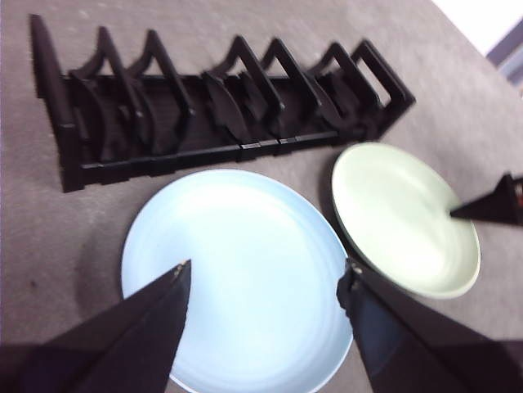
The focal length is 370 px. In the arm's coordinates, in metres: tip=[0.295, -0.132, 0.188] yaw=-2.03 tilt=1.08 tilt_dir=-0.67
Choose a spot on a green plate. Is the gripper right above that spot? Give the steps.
Green plate: pixel (393, 202)
Where the gripper would land: (181, 380)
Gap right in the picture ≈ 0.234 m
Gap up in the picture ≈ 0.223 m
Picture right, in the arm's axes = (cos(yaw), sin(yaw)) = (cos(-2.03), sin(-2.03)) = (-0.443, -0.896)
Picture up, in the arm's axes = (-sin(yaw), cos(yaw)) = (0.896, -0.443)
Move = gap right × picture right + gap up × picture up = 0.234 × (-0.443, -0.896) + 0.223 × (0.896, -0.443) = (0.096, -0.308) m
Goal = tip + move = (0.295, -0.132) + (0.096, -0.308) = (0.391, -0.440) m
Distance to move = √(0.096² + (-0.308)²) = 0.323 m
Lined up (within 0.02 m)? 0.323 ≥ 0.02, so no
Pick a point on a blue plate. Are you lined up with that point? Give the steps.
Blue plate: pixel (267, 327)
Where the gripper would land: (181, 380)
Gap right in the picture ≈ 0.068 m
Gap up in the picture ≈ 0.048 m
Picture right, in the arm's axes = (cos(yaw), sin(yaw)) = (cos(-2.03), sin(-2.03)) = (-0.443, -0.896)
Picture up, in the arm's axes = (-sin(yaw), cos(yaw)) = (0.896, -0.443)
Move = gap right × picture right + gap up × picture up = 0.068 × (-0.443, -0.896) + 0.048 × (0.896, -0.443) = (0.013, -0.082) m
Goal = tip + move = (0.295, -0.132) + (0.013, -0.082) = (0.308, -0.214) m
Distance to move = √(0.013² + (-0.082)²) = 0.083 m
Lined up (within 0.02 m)? 0.083 ≥ 0.02, so no
